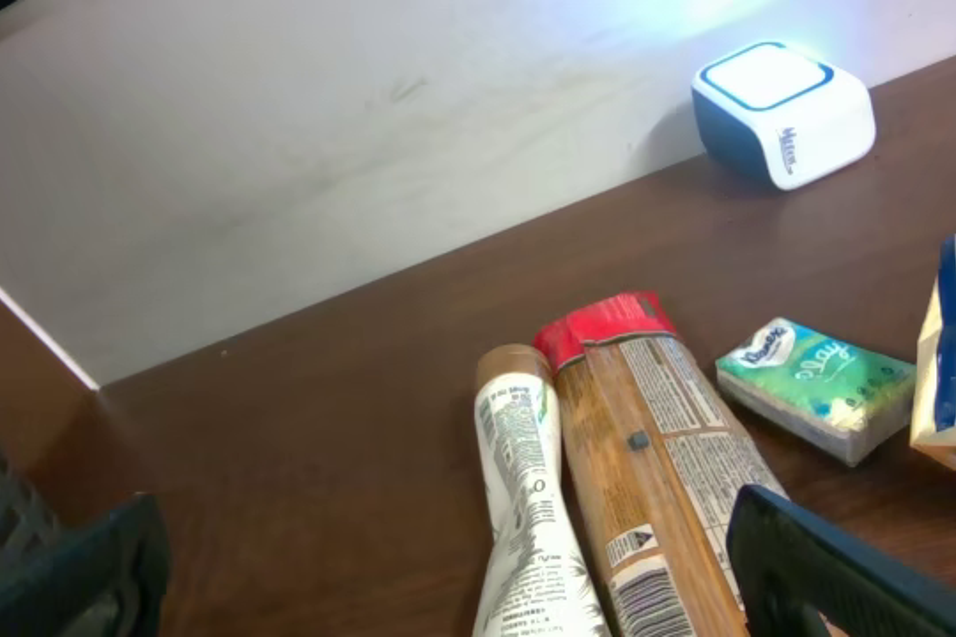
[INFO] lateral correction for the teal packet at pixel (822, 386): Right.
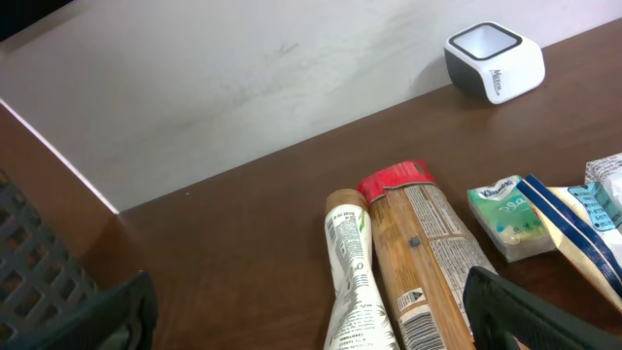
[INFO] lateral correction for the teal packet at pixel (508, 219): Right.
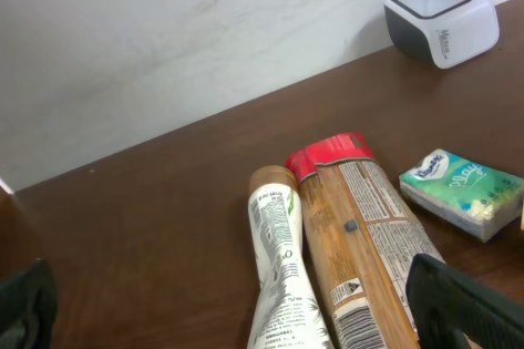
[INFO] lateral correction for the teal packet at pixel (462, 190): Right.
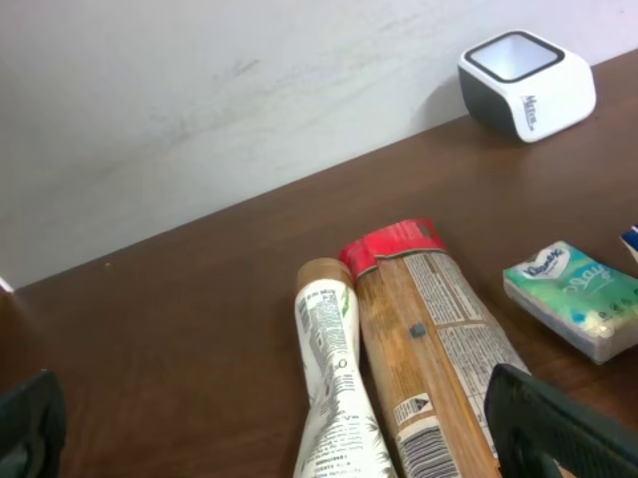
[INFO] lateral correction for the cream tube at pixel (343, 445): Right.
